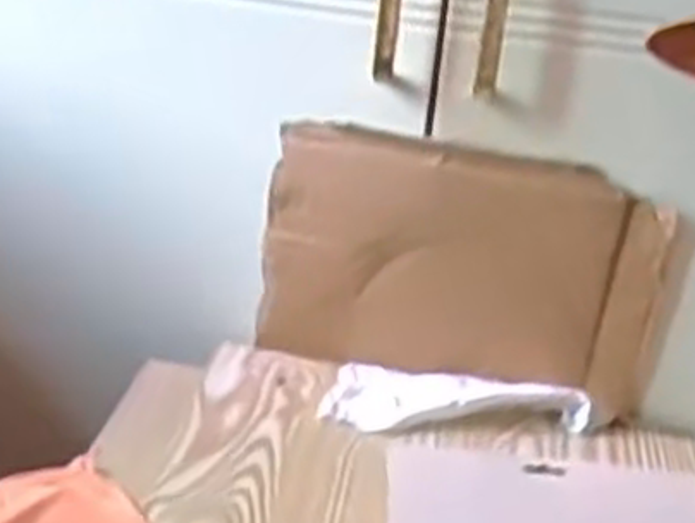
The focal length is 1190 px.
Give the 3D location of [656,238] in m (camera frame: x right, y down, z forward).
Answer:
(0.216, -0.016, 0.831)

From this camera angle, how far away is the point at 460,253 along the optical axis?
83.4 cm

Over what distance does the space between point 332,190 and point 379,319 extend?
0.10 meters

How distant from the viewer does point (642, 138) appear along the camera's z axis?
813mm

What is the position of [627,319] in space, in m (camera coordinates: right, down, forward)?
(0.200, 0.041, 0.848)

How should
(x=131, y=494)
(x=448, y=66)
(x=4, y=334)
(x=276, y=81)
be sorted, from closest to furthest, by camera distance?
(x=131, y=494) < (x=448, y=66) < (x=276, y=81) < (x=4, y=334)

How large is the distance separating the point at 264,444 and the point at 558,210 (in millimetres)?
253

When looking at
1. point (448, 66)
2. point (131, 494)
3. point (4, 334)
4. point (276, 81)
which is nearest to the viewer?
point (131, 494)

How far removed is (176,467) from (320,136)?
9.89 inches

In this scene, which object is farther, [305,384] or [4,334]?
[4,334]

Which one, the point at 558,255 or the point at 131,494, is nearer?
the point at 131,494

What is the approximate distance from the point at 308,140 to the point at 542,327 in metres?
0.21

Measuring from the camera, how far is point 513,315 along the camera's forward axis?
839mm

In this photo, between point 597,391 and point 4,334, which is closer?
point 597,391

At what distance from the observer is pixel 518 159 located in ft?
2.66

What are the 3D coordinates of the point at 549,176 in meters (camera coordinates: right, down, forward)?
(0.135, -0.057, 0.796)

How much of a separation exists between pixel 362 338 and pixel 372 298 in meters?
0.04

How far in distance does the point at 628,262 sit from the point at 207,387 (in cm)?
31.2

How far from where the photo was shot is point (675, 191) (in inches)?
32.45

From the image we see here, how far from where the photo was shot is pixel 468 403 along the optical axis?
0.84 metres

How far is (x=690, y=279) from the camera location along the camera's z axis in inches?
33.37

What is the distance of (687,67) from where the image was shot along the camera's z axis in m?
0.79

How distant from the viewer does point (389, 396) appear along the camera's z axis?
0.85m
